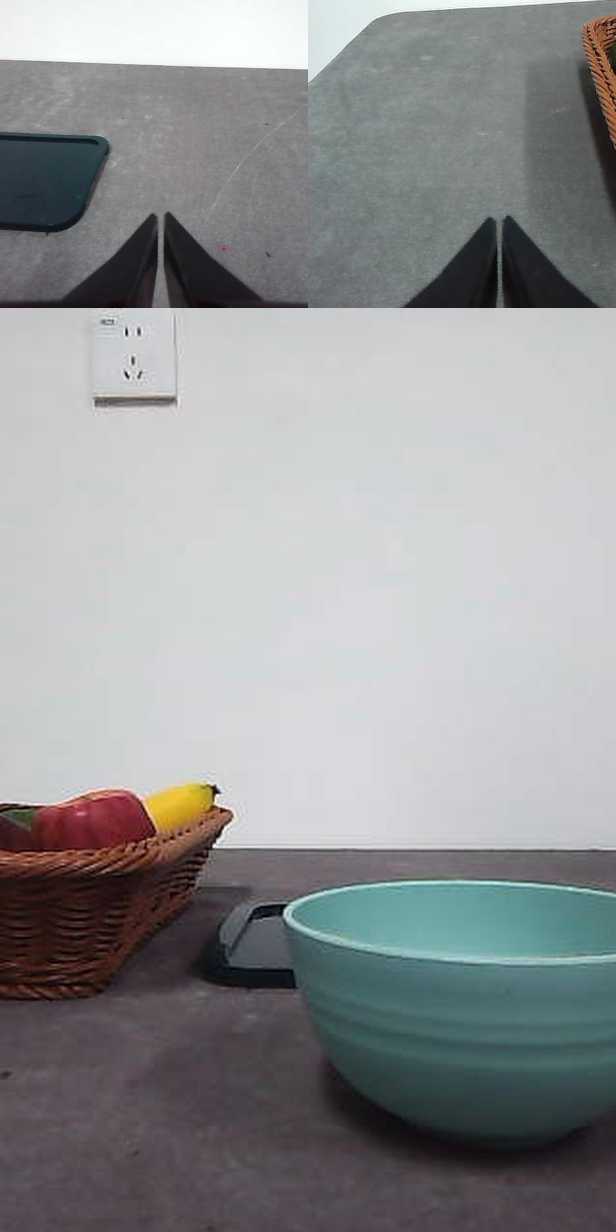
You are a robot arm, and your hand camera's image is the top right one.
Out of the spot at pixel (324, 219) and the spot at pixel (610, 129), closest to the camera is the spot at pixel (610, 129).
The distance between the lens and the spot at pixel (575, 31) is 56.4cm.
From where the picture was taken, the spot at pixel (534, 80) is about 45.5cm away.
Of the two, the spot at pixel (408, 181) and the spot at pixel (589, 250), the one nearest the camera is the spot at pixel (589, 250).
